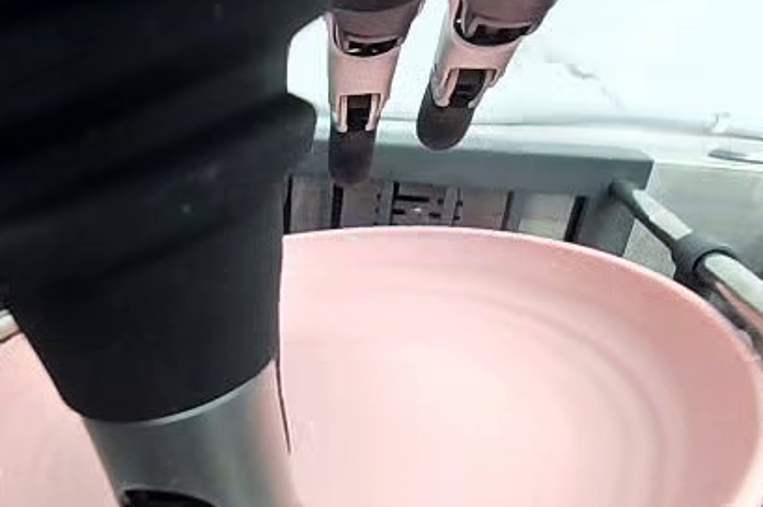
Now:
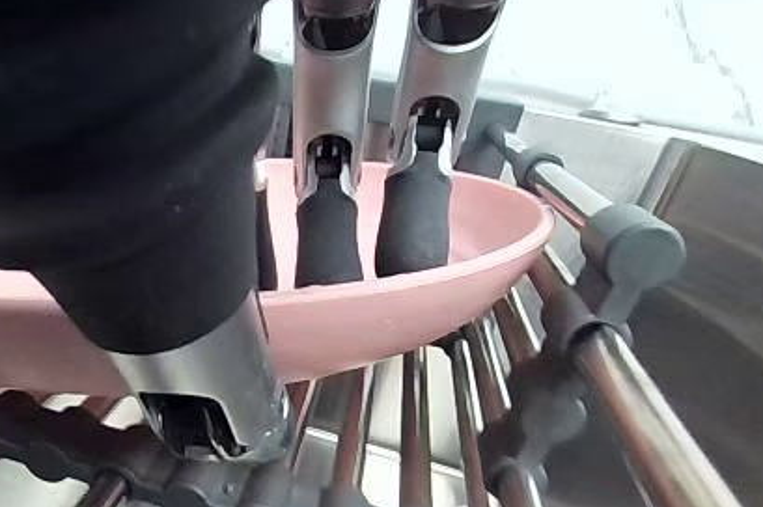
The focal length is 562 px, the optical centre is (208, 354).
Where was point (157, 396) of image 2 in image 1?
on the gripper
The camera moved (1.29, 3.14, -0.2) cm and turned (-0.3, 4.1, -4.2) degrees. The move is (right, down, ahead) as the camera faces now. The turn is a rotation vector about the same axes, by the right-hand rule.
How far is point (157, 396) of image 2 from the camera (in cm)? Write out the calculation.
In image 1: it moves with the camera, so can't triangulate
Estimated depth ≈ 8.9 cm
